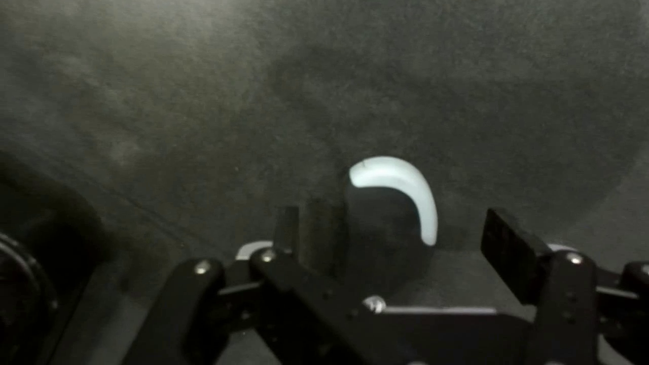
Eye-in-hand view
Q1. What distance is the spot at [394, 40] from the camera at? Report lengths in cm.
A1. about 14.9 centimetres

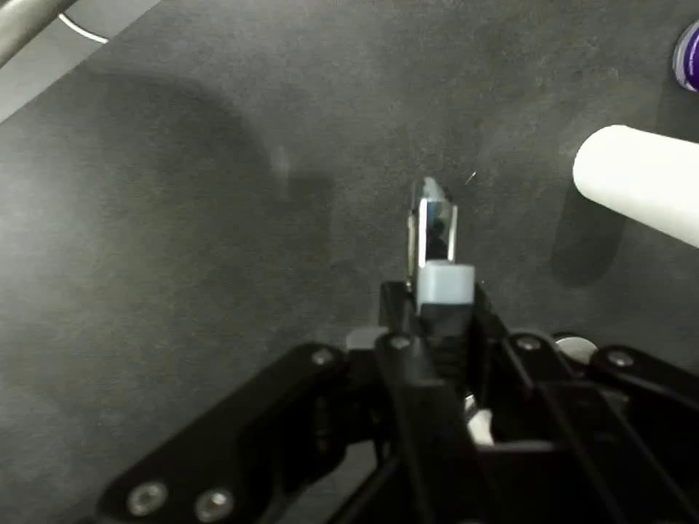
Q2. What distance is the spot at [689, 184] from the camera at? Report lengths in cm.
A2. about 27.7 centimetres

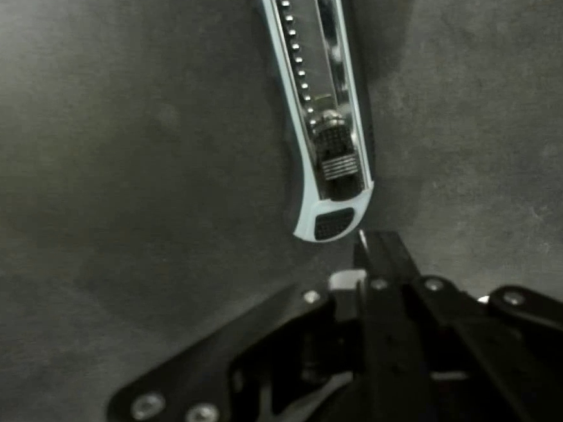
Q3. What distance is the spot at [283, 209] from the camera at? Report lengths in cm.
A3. about 23.0 centimetres

